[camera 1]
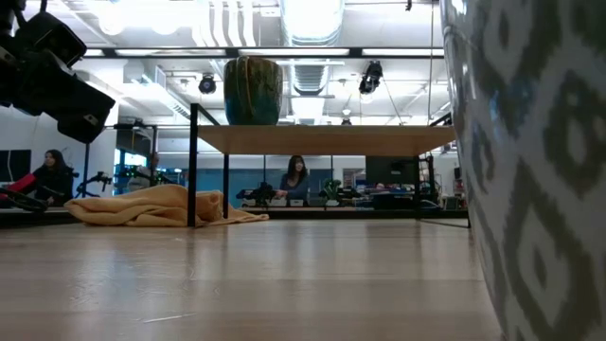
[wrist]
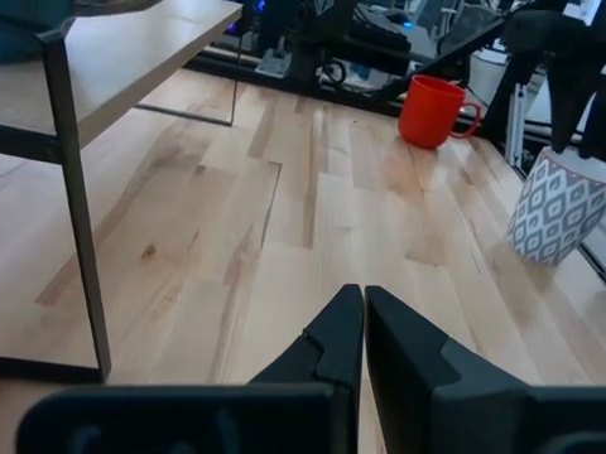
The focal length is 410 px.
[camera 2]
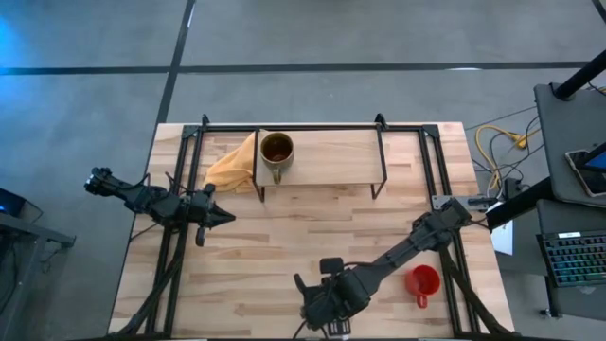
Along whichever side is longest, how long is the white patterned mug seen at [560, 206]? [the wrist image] roughly 12.5cm
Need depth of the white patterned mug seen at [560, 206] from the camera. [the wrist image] roughly 43.2cm
